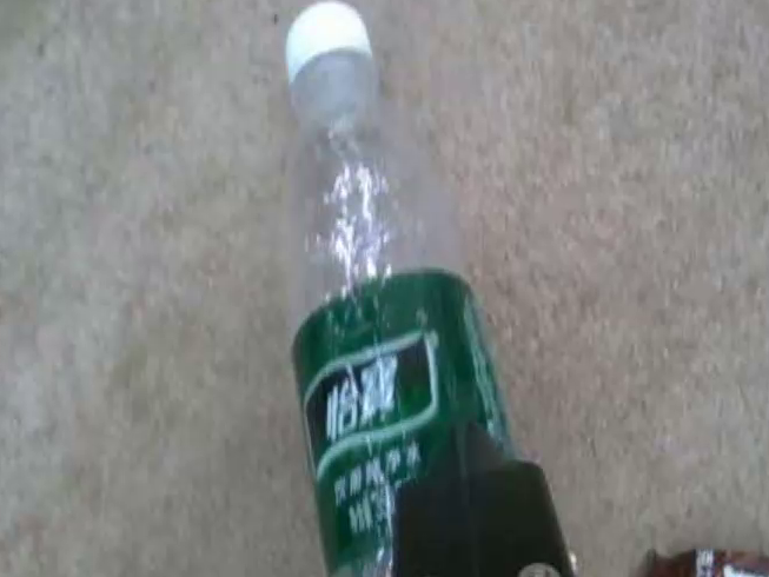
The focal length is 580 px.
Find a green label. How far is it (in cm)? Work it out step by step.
Pixel: (392, 357)
Opposite edges: (307, 439), (499, 398)
Size in pixels = sqrt((499 - 307)**2 + (439 - 398)**2) = 196 px
Actual size ~ 5.2 cm
Depth = focal length * actual size / size in pixels = 580 * 5.2 / 196 = 15.4 cm
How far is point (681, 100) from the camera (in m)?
0.231
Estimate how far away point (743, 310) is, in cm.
21.2
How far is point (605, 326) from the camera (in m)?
0.211
